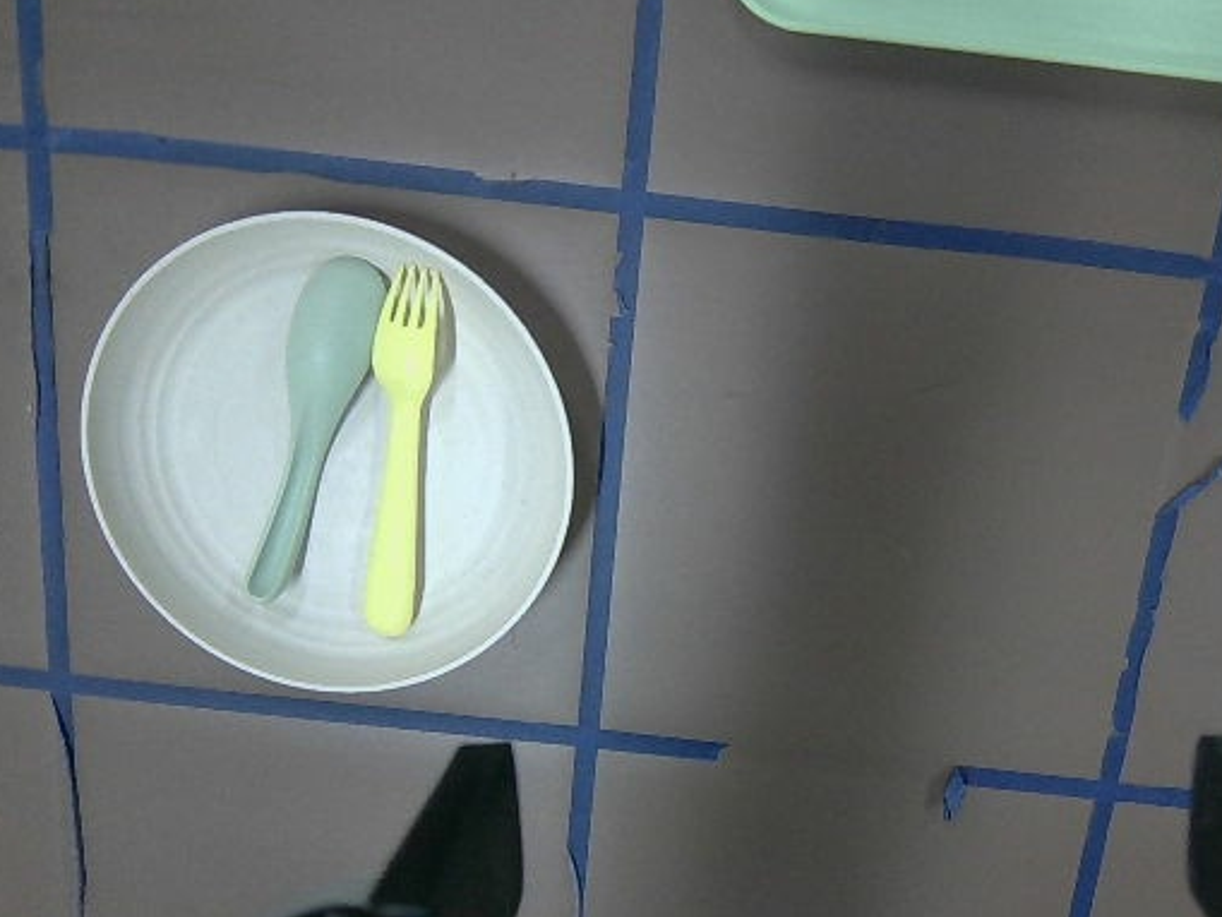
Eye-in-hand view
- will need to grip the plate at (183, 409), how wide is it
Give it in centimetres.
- ~19.7 cm
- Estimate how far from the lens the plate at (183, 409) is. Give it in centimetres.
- ~46.8 cm
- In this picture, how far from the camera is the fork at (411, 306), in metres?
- ~0.440 m
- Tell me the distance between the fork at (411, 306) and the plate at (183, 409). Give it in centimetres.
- ~11.4 cm
